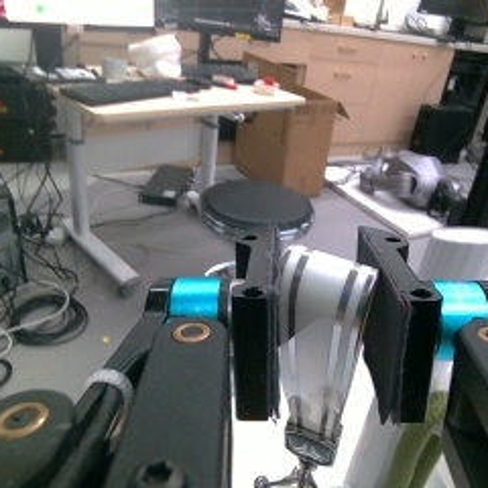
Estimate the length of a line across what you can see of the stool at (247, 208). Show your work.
Physical span ≈ 30.9 cm
Opposite edges: (201, 205), (315, 214)
Span in the image = √((315 - 201)² + (214 - 205)²) = 114 px
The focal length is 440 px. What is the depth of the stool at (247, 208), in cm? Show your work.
Depth = focal length × physical span / span in the image = 440 × 30.9 / 114 = 119.3 cm
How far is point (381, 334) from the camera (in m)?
0.089
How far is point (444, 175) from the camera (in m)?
2.390
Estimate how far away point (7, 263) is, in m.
1.366
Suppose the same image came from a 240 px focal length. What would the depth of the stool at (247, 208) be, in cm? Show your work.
Depth = focal length × physical span / span in the image = 240 × 30.9 / 114 = 65.1 cm
